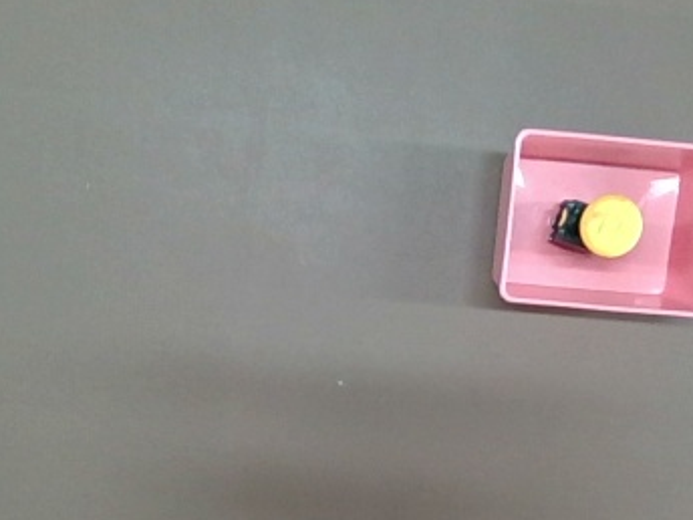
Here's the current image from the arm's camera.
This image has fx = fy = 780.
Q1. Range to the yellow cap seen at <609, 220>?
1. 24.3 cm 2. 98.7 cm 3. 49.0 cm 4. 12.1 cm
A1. 3

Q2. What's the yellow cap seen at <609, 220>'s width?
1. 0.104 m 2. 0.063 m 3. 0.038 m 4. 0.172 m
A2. 3

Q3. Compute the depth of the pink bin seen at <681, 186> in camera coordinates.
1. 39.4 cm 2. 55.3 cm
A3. 2

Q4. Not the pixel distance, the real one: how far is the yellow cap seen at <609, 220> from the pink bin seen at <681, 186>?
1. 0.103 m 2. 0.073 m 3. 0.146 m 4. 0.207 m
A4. 1

